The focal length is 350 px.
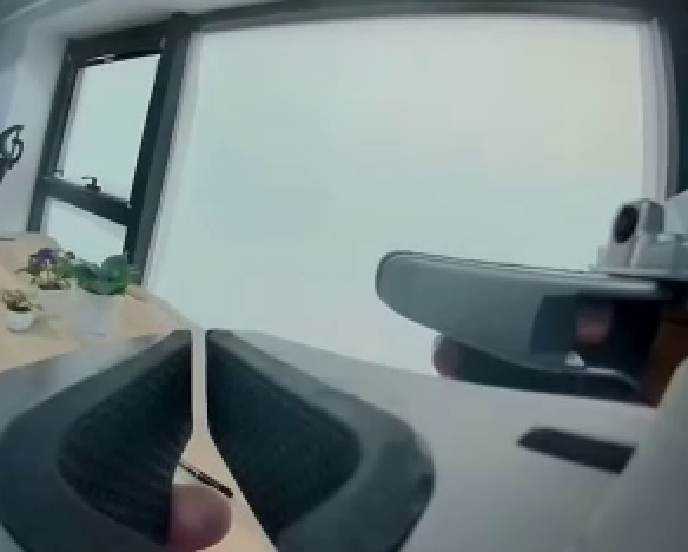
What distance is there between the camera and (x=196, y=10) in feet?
3.504

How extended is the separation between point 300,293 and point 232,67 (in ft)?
2.899

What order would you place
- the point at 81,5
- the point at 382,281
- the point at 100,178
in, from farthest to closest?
the point at 100,178
the point at 81,5
the point at 382,281

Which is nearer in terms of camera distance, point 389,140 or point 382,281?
point 382,281

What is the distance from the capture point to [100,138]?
1.365m

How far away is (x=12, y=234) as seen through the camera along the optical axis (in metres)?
0.946

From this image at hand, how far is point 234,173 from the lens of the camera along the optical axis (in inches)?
47.98

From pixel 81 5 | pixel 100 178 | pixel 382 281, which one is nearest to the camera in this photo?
pixel 382 281

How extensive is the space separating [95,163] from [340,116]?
1.243 meters

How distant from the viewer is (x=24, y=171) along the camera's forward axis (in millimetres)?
1326

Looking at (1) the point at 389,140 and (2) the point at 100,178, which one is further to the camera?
(2) the point at 100,178

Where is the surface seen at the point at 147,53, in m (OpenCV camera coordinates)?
(-0.806, -0.960, 1.177)

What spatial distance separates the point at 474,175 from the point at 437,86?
28.3cm

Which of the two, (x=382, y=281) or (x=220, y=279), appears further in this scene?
(x=220, y=279)

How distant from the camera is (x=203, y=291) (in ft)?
4.303

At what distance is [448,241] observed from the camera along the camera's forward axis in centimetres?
108.5

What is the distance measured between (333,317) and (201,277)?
1.695 feet

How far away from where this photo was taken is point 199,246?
4.244 feet

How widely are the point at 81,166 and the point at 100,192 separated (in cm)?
28.1

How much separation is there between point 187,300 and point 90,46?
1.463 meters

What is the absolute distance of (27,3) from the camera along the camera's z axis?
1060 mm

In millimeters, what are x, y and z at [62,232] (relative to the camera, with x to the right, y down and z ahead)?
(-1438, -148, 1481)

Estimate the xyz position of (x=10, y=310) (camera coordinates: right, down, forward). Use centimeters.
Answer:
(-58.7, 11.1, 48.5)
